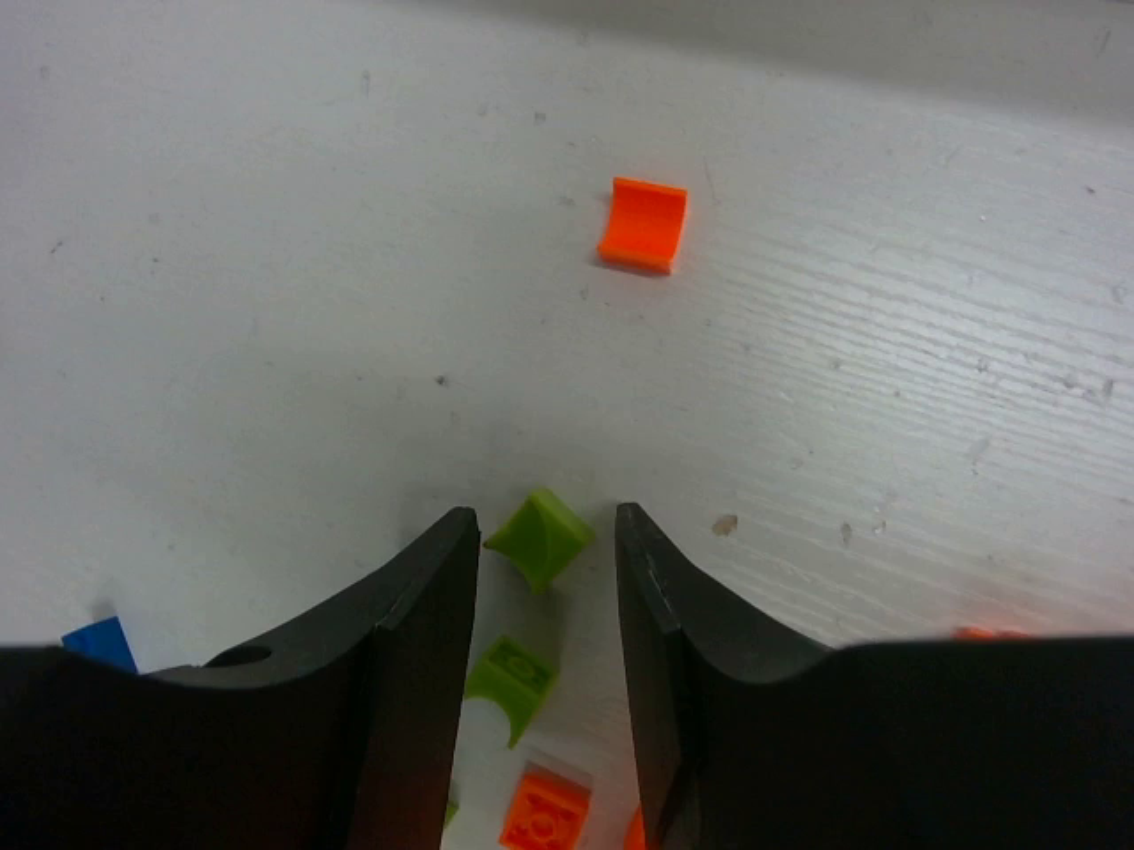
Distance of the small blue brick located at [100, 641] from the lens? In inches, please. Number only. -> 6.7
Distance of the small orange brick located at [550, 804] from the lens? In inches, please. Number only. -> 6.0
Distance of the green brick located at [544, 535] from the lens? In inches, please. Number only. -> 6.1
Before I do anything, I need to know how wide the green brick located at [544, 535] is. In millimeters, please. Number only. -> 17
